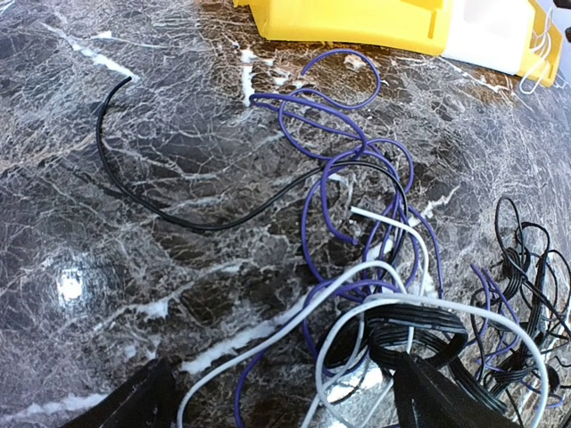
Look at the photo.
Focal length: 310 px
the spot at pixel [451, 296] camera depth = 142 mm
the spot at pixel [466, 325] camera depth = 140 mm
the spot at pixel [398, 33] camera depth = 139 mm
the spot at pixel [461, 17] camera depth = 143 mm
